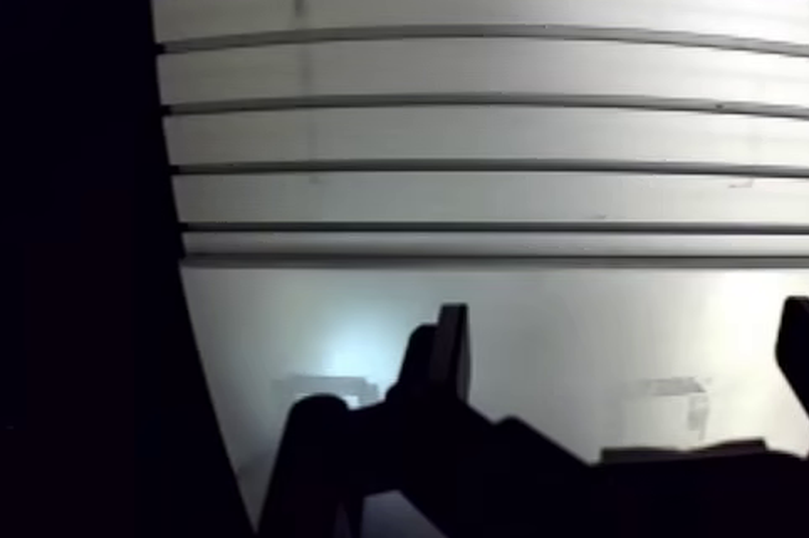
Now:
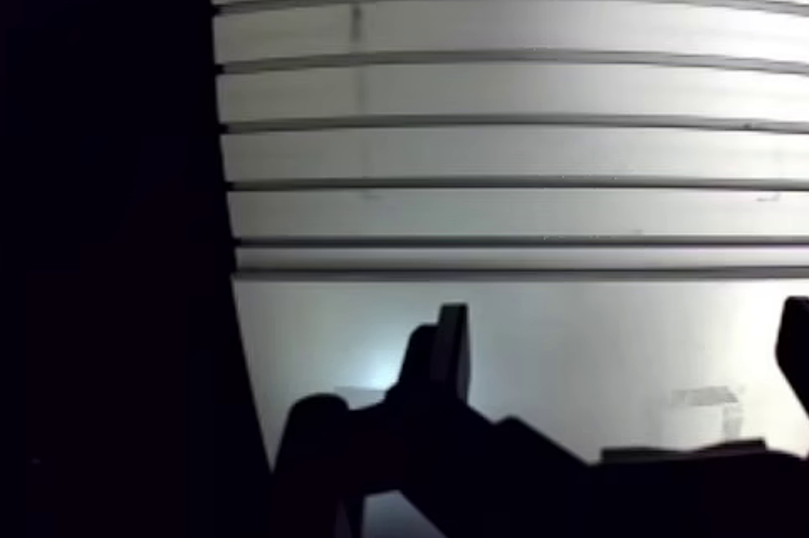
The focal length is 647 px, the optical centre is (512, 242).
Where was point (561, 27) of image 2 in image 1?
[521, 1]
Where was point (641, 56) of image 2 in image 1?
[609, 32]
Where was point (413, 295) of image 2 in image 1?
[371, 283]
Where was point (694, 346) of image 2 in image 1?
[660, 335]
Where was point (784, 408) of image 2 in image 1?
[754, 398]
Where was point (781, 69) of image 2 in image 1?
[760, 48]
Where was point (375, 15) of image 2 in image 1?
out of view
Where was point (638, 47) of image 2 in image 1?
[605, 23]
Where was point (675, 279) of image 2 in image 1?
[641, 267]
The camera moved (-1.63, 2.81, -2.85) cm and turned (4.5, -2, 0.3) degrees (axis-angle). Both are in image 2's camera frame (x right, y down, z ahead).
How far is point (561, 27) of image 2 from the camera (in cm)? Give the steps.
In image 1: (521, 1)
Lens distortion: too large to triangulate
Estimated depth ≈ 47.1 cm
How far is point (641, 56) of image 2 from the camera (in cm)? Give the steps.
In image 1: (609, 32)
Lens distortion: too large to triangulate
Estimated depth ≈ 48.4 cm
